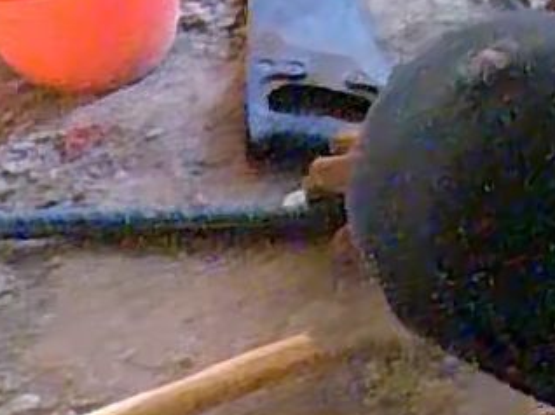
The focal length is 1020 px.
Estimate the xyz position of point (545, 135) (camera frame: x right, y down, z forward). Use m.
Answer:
(0.180, -0.049, 0.686)

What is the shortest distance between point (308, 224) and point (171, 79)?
20.8 centimetres

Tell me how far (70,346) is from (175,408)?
98mm

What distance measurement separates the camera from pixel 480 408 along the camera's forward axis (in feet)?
2.15

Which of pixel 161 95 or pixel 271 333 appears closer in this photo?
pixel 271 333

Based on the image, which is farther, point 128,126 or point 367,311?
point 128,126

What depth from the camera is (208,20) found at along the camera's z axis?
0.92 meters

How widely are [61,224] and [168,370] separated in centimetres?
14.9

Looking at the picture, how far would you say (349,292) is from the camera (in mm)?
690

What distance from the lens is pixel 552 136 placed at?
2.278ft

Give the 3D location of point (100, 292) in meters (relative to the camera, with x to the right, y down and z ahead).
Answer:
(-0.125, 0.059, 0.723)

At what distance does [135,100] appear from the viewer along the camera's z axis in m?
0.84

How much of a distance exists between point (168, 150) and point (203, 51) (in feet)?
0.43

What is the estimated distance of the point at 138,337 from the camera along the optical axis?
701 mm

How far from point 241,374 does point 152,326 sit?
8.4 cm

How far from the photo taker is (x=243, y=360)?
2.151ft

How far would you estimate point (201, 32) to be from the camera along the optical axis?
908mm

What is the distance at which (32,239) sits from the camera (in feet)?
2.46

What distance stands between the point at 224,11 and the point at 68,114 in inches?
7.21

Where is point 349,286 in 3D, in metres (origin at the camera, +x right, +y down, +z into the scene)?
(0.049, 0.053, 0.692)
